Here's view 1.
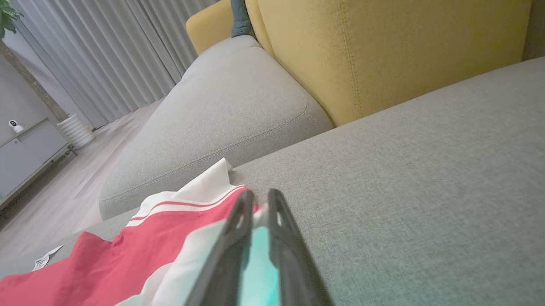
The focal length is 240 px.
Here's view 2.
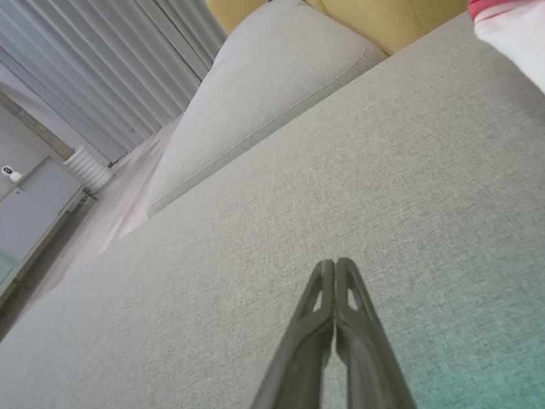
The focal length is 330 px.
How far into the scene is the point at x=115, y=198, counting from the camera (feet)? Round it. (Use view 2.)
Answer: 9
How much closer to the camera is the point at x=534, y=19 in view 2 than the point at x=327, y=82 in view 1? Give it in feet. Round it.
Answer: 1
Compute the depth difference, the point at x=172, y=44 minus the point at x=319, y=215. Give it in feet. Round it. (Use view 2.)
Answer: 11
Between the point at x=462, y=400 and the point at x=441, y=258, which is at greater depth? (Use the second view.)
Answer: point at x=441, y=258
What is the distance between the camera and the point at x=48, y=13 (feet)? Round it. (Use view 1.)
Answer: 9
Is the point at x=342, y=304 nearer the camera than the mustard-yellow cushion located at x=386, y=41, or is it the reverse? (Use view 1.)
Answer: point at x=342, y=304
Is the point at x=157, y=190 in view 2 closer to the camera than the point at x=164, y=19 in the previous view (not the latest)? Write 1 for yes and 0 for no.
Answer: 1
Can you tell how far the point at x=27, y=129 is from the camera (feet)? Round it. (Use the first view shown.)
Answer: 7
